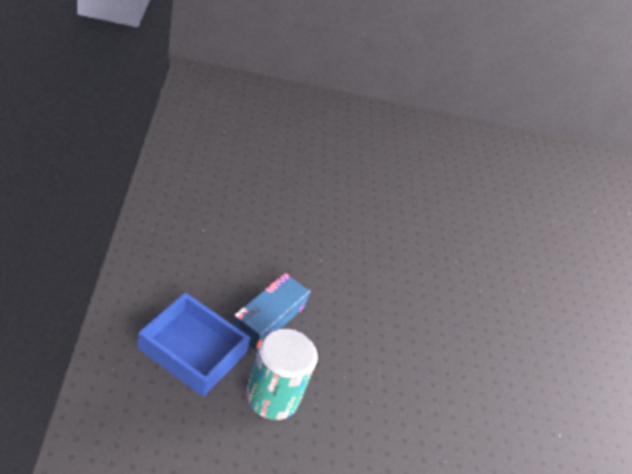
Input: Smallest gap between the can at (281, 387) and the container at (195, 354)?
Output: 3 centimetres.
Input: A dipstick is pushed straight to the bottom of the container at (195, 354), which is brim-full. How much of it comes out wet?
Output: 3 centimetres.
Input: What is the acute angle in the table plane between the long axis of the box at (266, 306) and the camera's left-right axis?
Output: 54 degrees.
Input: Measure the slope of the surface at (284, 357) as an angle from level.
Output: 0 degrees.
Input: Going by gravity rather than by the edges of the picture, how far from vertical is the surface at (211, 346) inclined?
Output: 90 degrees.
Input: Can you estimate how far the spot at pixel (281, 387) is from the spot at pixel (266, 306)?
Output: 17 centimetres.
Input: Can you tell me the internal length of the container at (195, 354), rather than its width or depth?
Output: 11 centimetres.
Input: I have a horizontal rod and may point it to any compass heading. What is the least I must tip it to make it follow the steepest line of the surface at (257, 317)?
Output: 0 degrees.
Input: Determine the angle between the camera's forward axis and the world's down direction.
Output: 48 degrees.
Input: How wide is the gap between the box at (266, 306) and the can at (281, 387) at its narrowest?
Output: 4 centimetres.
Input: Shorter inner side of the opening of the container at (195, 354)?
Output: 9 centimetres.
